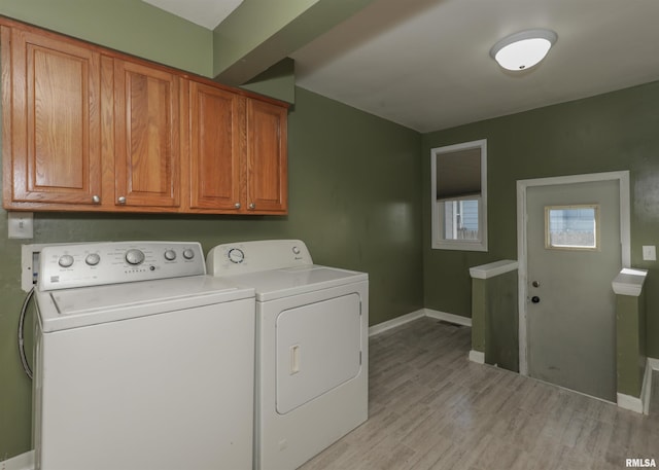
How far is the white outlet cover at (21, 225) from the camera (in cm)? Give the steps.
Endpoints: (20, 212), (20, 239)
Physical span ≈ 14.2 cm
Span in the image = 239 − 212 = 27 px
Focal length ≈ 320 px
Depth = focal length × physical span / span in the image = 320 × 14.2 / 27 = 168.3 cm
